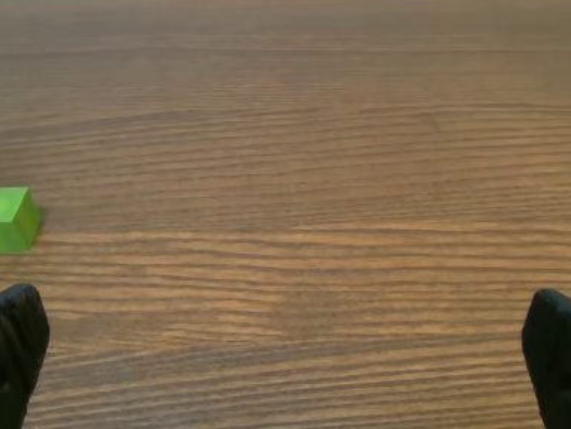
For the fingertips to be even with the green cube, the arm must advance 144 mm.
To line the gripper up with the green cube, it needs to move 155 mm left.
